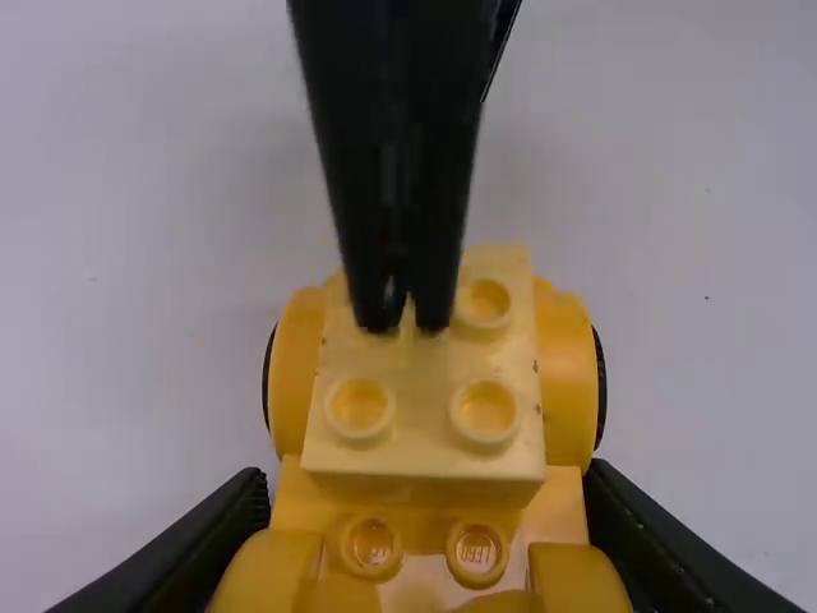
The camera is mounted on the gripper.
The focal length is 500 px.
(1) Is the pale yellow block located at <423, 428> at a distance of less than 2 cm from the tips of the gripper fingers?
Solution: No.
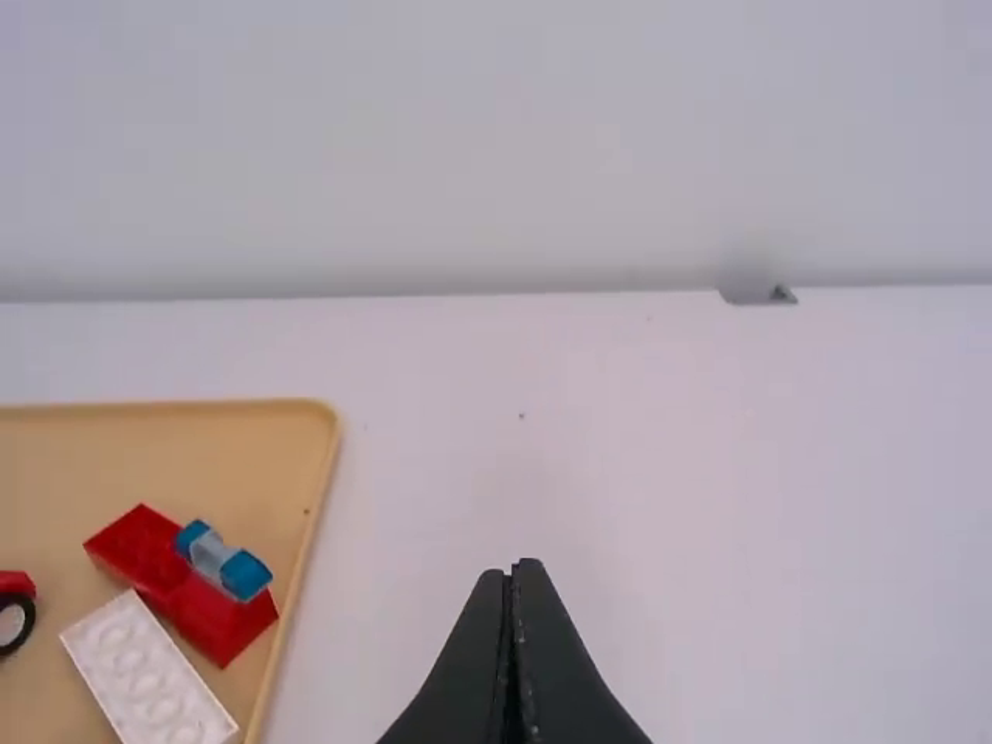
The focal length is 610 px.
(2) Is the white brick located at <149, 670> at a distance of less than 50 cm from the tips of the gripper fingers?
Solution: Yes.
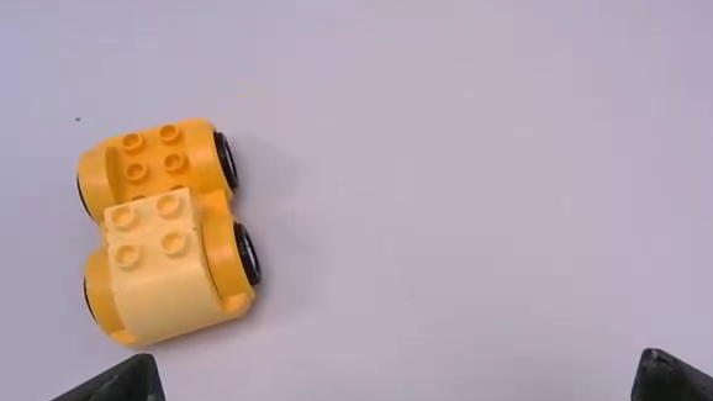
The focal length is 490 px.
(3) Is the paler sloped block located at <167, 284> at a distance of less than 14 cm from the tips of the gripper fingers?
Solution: Yes.
